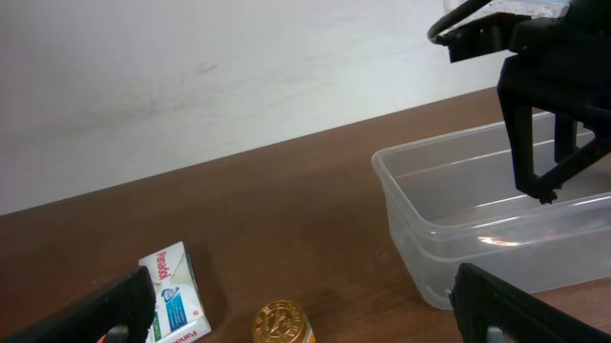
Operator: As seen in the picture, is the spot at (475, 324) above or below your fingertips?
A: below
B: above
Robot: A
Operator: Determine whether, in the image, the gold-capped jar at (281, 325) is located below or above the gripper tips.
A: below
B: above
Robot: A
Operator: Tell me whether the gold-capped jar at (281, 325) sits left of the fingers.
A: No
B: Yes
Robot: B
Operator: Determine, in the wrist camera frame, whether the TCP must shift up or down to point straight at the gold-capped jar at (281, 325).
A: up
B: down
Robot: B
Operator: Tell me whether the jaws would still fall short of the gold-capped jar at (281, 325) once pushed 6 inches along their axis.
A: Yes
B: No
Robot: B
